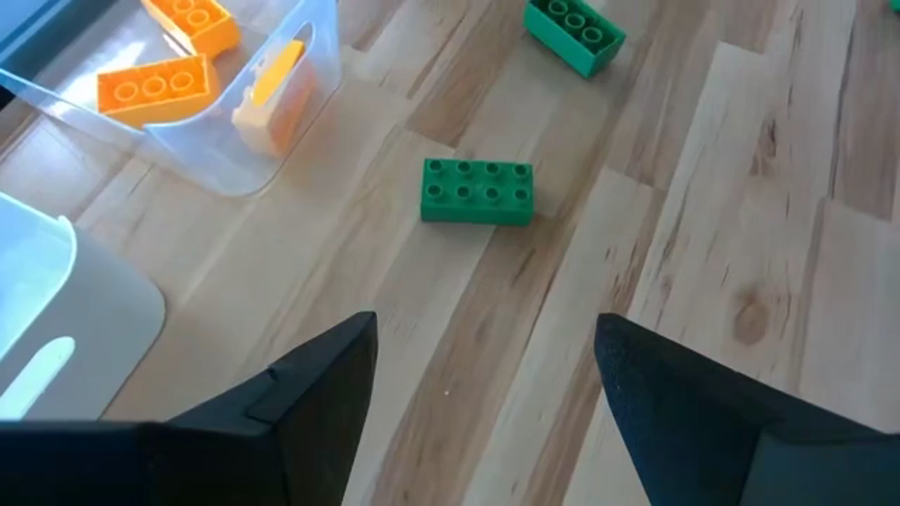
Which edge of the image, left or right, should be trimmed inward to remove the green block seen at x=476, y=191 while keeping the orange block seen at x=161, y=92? right
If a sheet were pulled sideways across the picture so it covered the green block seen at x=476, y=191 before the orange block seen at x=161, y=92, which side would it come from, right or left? right
